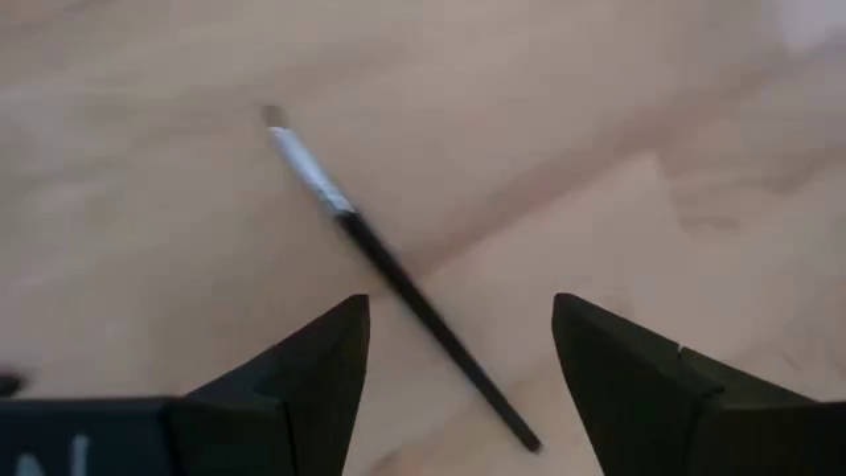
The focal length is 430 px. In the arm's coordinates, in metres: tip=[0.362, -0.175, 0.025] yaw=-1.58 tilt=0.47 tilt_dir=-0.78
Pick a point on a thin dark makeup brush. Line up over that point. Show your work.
Thin dark makeup brush: pixel (384, 270)
Spot straight below the gripper: (426, 298)
Offset right in the image ≈ -0.014 m
Offset up in the image ≈ 0.010 m
Image right, in the arm's axes = (cos(yaw), sin(yaw)) = (cos(-1.58), sin(-1.58)) = (-0.009, -1.000)
Image up, in the arm's axes = (-sin(yaw), cos(yaw)) = (1.000, -0.009)
Move = offset right · image right + offset up · image up = -0.014 · (-0.009, -1.000) + 0.010 · (1.000, -0.009) = (0.010, 0.014) m
Target = tip + move = (0.362, -0.175) + (0.010, 0.014) = (0.372, -0.161) m
Length of the move = √(0.010² + 0.014²) = 0.017 m
Lined up to begin with (within 0.02 m)? 0.017 < 0.02, so yes
